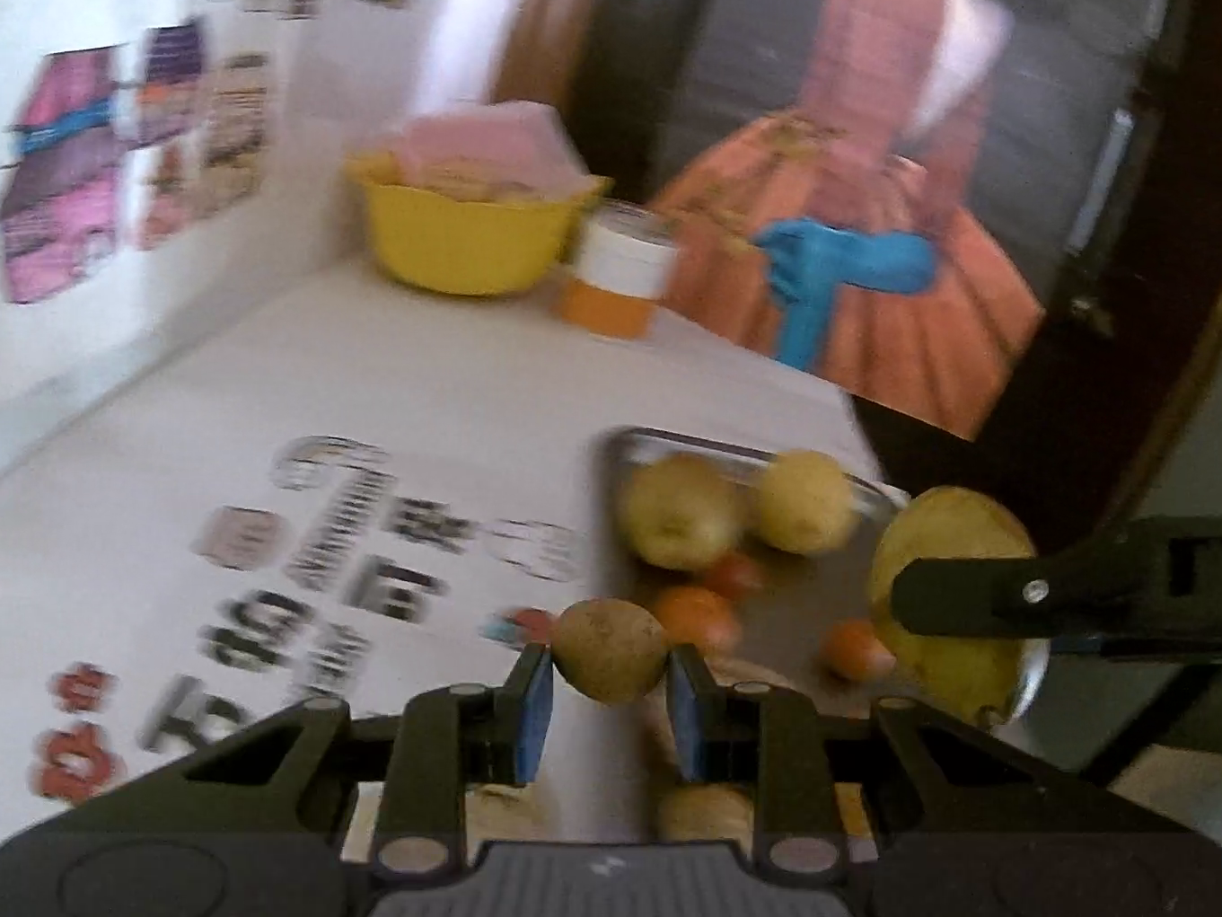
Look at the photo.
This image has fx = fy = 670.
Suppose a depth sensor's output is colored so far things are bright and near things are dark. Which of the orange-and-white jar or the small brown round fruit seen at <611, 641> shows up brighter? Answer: the orange-and-white jar
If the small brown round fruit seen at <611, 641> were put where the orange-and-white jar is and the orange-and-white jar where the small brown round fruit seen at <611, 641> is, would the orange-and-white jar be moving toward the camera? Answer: yes
